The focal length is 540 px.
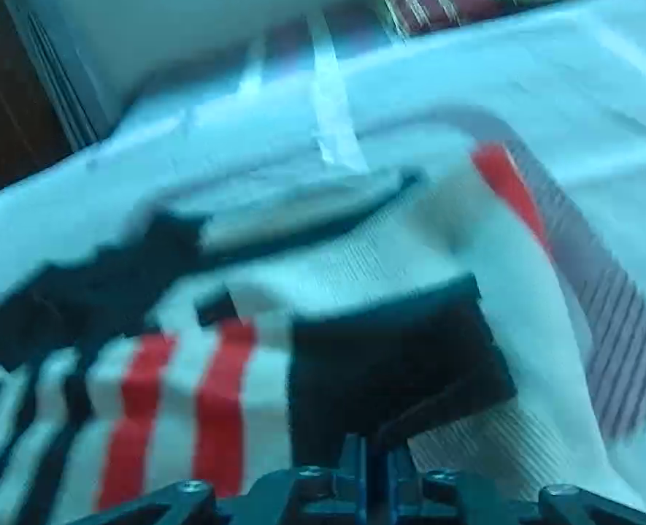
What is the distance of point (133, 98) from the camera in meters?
1.797

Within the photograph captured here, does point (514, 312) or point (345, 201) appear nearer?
point (514, 312)

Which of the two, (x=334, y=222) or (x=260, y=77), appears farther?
(x=260, y=77)

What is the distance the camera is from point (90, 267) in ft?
1.054

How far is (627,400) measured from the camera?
0.160 m

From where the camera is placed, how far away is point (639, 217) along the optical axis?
0.727 ft

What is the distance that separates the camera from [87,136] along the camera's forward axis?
1.795m

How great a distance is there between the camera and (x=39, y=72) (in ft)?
5.560

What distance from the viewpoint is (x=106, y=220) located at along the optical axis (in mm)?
377

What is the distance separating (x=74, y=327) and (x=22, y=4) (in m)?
1.782

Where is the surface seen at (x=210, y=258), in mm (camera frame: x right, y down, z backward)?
(-60, -3, -288)

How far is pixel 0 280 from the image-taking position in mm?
371

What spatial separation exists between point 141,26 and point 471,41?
1.614m

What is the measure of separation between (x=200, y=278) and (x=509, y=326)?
6.36 inches

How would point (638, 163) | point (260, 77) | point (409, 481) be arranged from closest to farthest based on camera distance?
point (409, 481), point (638, 163), point (260, 77)

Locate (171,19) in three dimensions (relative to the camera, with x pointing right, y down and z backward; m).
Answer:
(-0.532, -0.840, -1.696)

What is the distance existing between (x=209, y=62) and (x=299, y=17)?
34.2cm

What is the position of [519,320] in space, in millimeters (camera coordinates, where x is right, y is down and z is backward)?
(67, 19, -176)

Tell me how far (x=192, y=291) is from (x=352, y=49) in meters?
1.266

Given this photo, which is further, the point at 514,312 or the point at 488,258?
the point at 488,258

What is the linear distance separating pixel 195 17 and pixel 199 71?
251mm

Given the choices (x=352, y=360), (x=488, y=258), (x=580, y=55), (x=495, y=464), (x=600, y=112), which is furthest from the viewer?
(x=580, y=55)

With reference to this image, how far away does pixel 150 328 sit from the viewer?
0.256m
